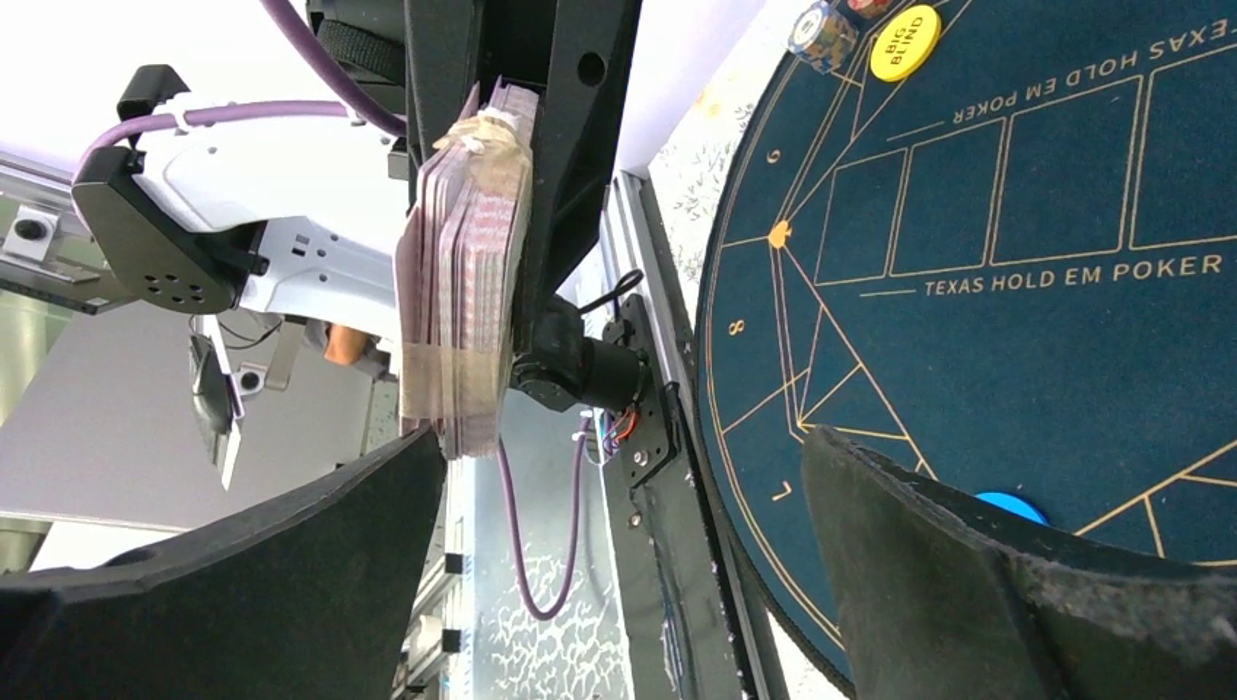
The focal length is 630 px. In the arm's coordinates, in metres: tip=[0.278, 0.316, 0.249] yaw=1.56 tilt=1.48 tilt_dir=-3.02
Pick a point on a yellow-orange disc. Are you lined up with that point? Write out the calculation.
Yellow-orange disc: pixel (903, 44)
Spot straight below the gripper: (621, 434)
Gap right in the picture ≈ 0.003 m
Gap up in the picture ≈ 0.337 m
Picture right, in the arm's axes = (cos(yaw), sin(yaw)) = (cos(1.56), sin(1.56)) = (0.011, 1.000)
Picture up, in the arm's axes = (-sin(yaw), cos(yaw)) = (-1.000, 0.011)
Move = gap right * picture right + gap up * picture up = 0.003 * (0.011, 1.000) + 0.337 * (-1.000, 0.011) = (-0.337, 0.007) m
New position = tip + move = (0.278, 0.316) + (-0.337, 0.007) = (-0.059, 0.323) m
Length of the move = sqrt((-0.337)^2 + 0.007^2) = 0.337 m
Lined up (within 0.02 m)? 0.337 >= 0.02, so no
